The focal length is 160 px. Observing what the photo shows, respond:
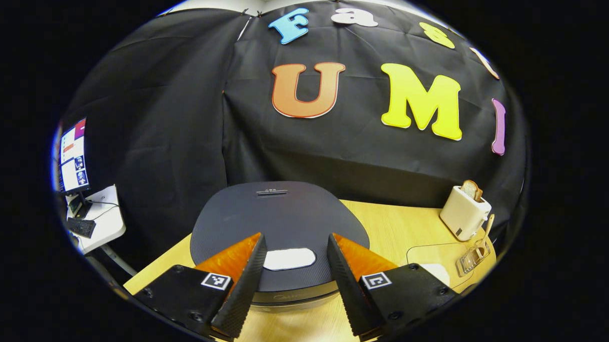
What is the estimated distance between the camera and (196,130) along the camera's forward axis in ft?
2.037

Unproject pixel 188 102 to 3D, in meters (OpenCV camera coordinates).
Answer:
(-0.548, -0.380, 0.538)

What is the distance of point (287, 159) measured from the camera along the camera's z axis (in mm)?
656

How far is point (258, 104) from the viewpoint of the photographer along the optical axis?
65.2 cm

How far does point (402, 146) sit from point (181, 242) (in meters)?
0.757

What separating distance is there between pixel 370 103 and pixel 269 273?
597mm

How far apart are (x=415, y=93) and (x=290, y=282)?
25.29 inches

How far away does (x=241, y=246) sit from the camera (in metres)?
0.113

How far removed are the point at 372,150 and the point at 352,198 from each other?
0.784 feet

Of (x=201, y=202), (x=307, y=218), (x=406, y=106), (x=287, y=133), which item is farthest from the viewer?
(x=201, y=202)

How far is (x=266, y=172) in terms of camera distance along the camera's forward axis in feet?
2.409

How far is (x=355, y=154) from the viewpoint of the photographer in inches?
21.65

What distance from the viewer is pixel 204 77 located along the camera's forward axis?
21.70 inches

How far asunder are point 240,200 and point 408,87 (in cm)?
62.6

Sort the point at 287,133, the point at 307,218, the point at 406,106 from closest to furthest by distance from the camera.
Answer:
1. the point at 307,218
2. the point at 406,106
3. the point at 287,133

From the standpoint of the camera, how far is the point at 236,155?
783 mm

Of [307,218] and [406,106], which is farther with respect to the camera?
[406,106]

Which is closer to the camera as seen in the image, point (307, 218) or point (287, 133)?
point (307, 218)

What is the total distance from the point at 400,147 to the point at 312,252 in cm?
50.6

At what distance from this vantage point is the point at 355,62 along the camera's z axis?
1.520ft

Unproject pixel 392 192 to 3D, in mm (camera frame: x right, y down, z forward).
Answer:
(342, 95, 546)

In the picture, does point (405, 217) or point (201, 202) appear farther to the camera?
point (201, 202)

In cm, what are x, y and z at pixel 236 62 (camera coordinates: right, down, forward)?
(-36.8, -68.6, 61.8)
